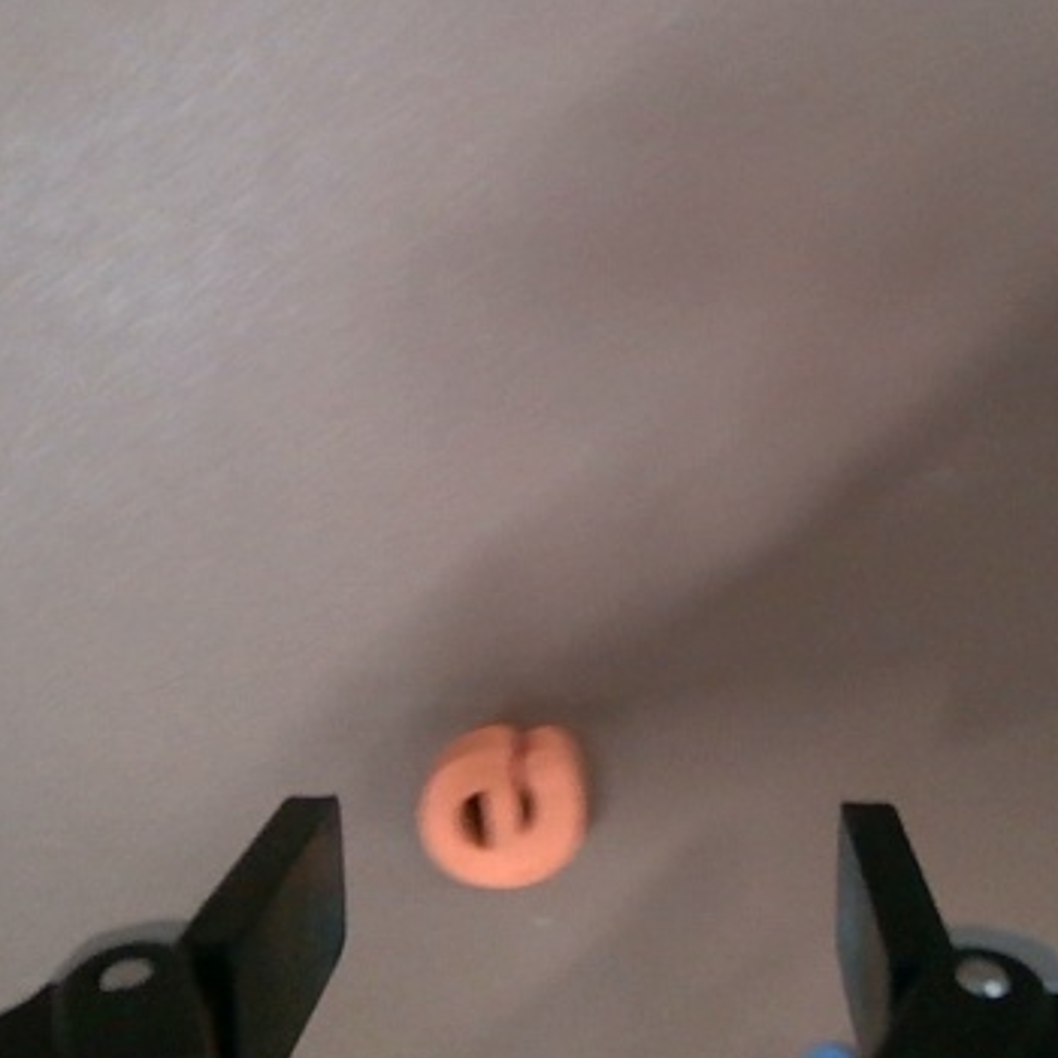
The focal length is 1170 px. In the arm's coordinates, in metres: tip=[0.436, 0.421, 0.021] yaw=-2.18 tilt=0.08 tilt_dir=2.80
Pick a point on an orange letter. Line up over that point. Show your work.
Orange letter: pixel (503, 805)
Spot straight below the gripper: (604, 755)
Gap right in the picture ≈ -0.015 m
Gap up in the picture ≈ -0.003 m
Picture right, in the arm's axes = (cos(yaw), sin(yaw)) = (cos(-2.18), sin(-2.18)) = (-0.572, -0.820)
Picture up, in the arm's axes = (-sin(yaw), cos(yaw)) = (0.820, -0.572)
Move = gap right × picture right + gap up × picture up = -0.015 × (-0.572, -0.820) + (-0.003) × (0.820, -0.572) = (0.006, 0.014) m
Target = tip + move = (0.436, 0.421) + (0.006, 0.014) = (0.442, 0.435) m
Distance to move = √(0.006² + 0.014²) = 0.015 m
Lined up before the move (within 0.02 m)? 0.015 < 0.02, so yes
